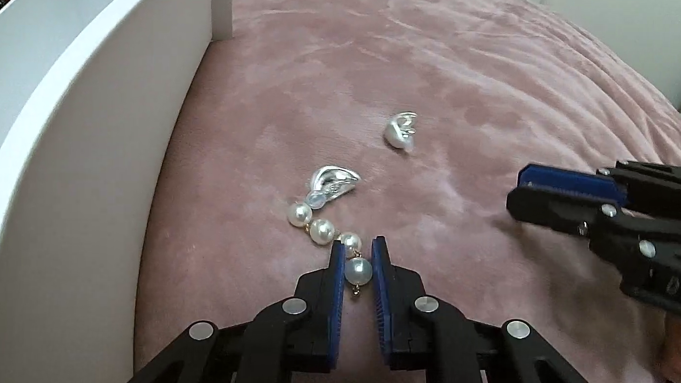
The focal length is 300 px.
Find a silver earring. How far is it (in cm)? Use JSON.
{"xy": [399, 128], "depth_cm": 17.6}
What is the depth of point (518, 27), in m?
0.322
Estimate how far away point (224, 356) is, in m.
0.061
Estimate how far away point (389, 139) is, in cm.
17.3
